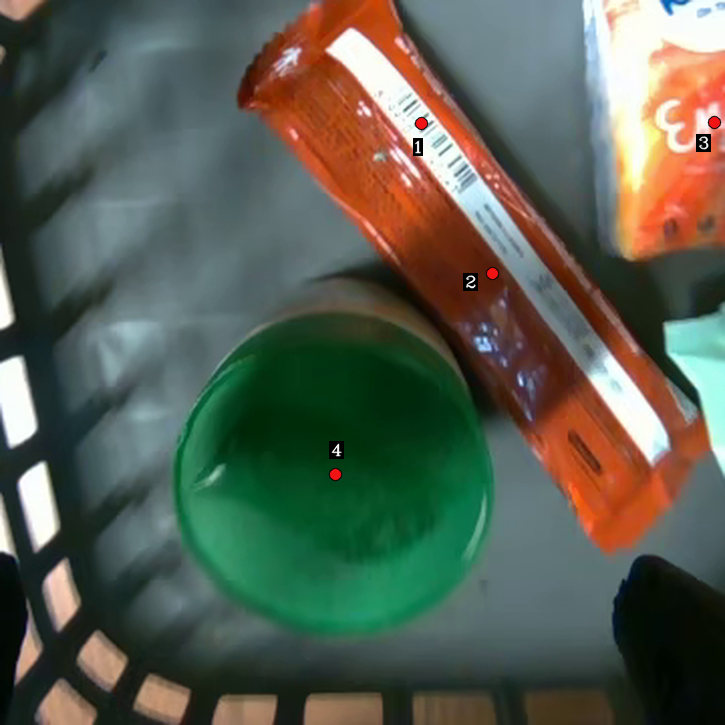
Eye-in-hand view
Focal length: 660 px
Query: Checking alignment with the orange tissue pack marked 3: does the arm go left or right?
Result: right
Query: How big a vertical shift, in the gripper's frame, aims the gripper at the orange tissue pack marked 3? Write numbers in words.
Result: up: six centimetres
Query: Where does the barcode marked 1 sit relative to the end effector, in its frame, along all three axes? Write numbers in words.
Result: right: three centimetres / up: five centimetres / forward: eleven centimetres
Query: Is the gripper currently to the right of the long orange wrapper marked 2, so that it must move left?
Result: no
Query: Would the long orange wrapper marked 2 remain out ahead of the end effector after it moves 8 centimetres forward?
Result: yes
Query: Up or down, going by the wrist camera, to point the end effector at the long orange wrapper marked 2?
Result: up
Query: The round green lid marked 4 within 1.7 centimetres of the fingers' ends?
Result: no
